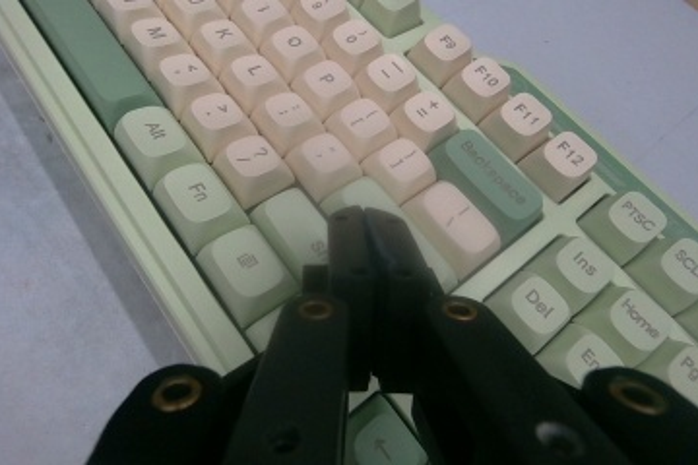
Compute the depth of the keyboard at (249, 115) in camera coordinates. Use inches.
about 5.2in
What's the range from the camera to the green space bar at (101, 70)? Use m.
about 0.124m
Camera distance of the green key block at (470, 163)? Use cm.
about 12.7cm
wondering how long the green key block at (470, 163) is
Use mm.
about 35mm
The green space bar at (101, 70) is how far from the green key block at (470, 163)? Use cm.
about 11.3cm
